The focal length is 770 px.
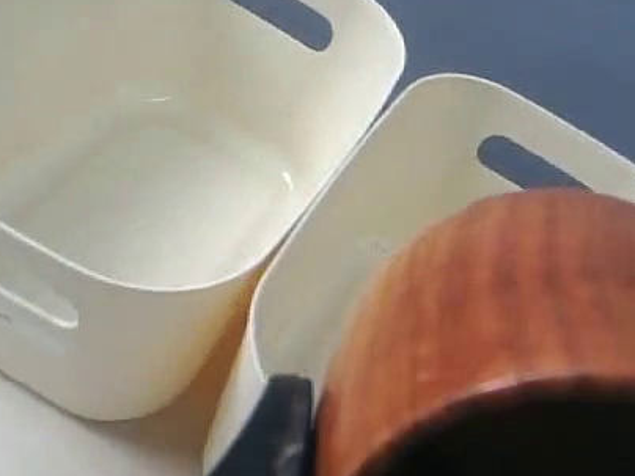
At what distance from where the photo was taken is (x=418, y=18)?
0.57m

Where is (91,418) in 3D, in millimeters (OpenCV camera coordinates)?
(-108, 87, 379)

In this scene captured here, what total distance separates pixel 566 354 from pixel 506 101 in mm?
364

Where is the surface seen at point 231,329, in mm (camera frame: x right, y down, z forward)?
(-38, 41, 349)

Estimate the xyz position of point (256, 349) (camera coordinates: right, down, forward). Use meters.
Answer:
(-0.021, 0.039, 0.275)

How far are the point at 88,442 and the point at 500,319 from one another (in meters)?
0.34

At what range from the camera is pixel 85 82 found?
46.3cm

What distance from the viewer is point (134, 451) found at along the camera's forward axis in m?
0.39

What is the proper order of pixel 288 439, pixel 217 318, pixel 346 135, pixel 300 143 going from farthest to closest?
pixel 300 143 > pixel 346 135 > pixel 217 318 > pixel 288 439

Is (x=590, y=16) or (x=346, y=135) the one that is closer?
(x=346, y=135)

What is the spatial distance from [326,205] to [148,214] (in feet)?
0.53

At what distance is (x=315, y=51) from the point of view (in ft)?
1.54

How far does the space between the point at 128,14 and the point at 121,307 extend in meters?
0.23

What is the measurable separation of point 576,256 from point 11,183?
0.41 m

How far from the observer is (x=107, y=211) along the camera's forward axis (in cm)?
46.0

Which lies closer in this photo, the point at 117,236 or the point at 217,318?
the point at 217,318

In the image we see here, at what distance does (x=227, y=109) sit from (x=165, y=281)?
13.3 cm

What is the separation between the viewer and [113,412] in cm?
37.1

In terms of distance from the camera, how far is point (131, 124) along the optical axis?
0.51 m

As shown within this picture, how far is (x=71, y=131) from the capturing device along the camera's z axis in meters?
0.48

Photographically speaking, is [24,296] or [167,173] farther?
[167,173]

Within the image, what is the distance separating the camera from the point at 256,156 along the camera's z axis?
51.5 cm

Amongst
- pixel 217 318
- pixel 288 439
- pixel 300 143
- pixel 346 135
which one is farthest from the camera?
pixel 300 143
